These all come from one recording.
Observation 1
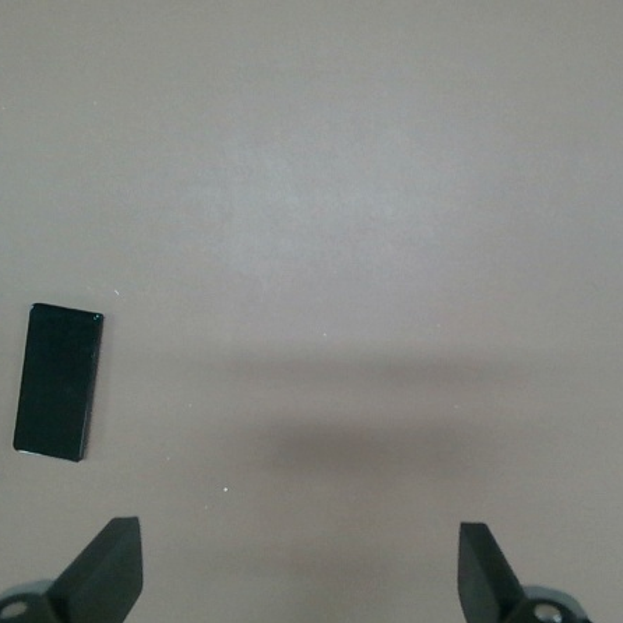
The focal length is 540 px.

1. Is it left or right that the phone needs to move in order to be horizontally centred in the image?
Right
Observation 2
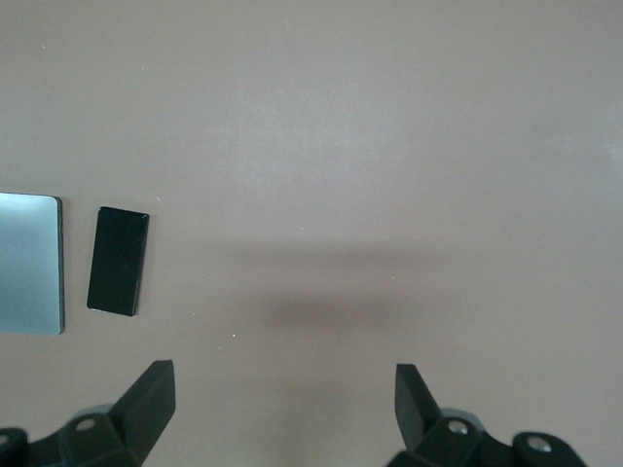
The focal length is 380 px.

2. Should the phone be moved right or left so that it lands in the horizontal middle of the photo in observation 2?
Right
